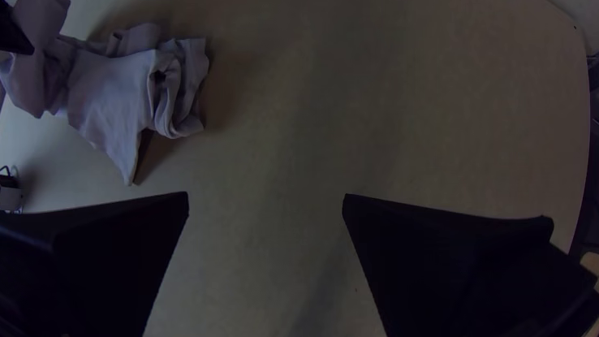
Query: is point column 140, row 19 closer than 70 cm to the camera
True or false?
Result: true
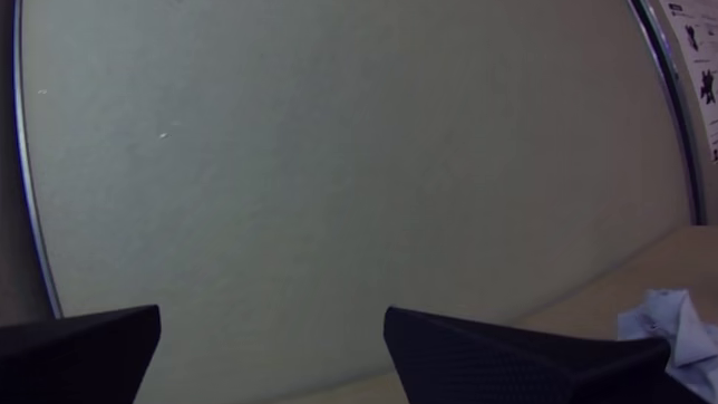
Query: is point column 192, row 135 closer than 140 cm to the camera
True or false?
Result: true
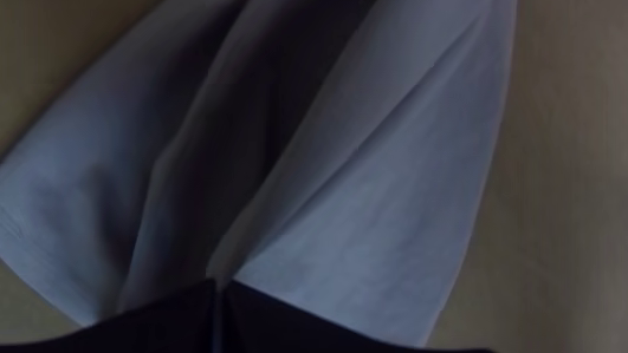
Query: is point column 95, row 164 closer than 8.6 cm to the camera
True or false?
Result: false
